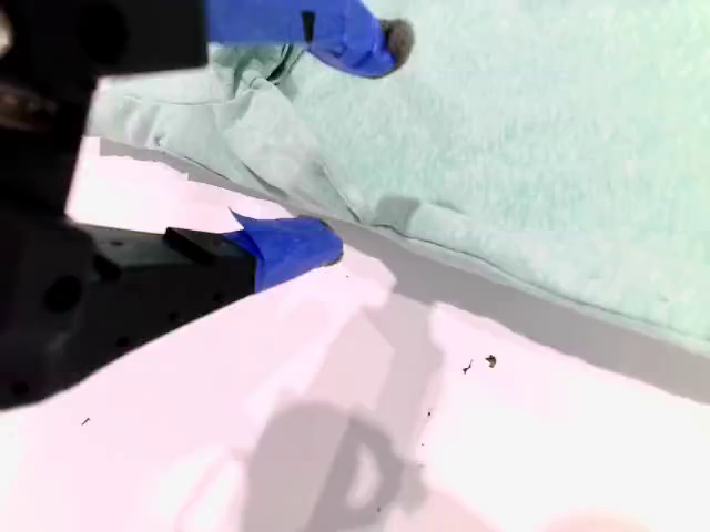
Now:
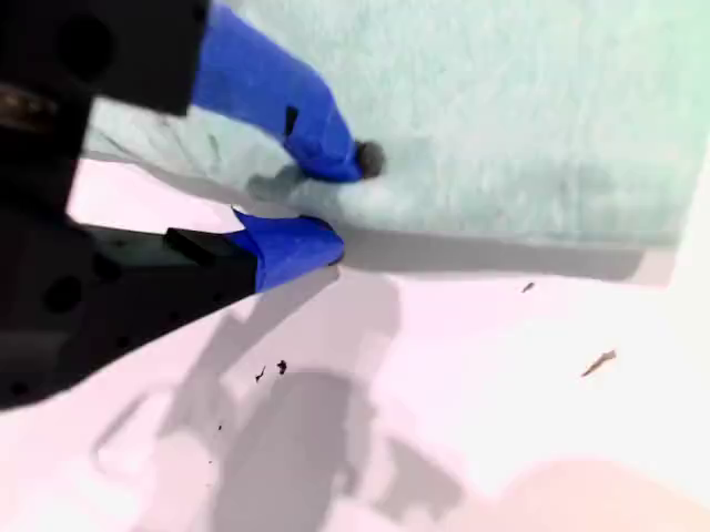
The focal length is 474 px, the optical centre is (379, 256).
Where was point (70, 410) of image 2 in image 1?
[251, 403]
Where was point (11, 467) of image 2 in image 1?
[194, 456]
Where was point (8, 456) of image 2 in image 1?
[189, 445]
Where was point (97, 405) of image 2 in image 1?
[278, 399]
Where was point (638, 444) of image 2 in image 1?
out of view
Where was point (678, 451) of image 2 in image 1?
out of view
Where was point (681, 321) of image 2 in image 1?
out of view
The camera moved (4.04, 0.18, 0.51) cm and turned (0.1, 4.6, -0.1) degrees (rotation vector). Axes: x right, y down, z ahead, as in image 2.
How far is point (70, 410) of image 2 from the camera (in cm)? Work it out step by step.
Same point in image 1: (251, 403)
Lens distortion: too large to triangulate
Depth by eye ≈ 15.4 cm
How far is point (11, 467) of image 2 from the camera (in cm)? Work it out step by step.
Same point in image 1: (194, 456)
Lens distortion: too large to triangulate
Depth by eye ≈ 15.7 cm
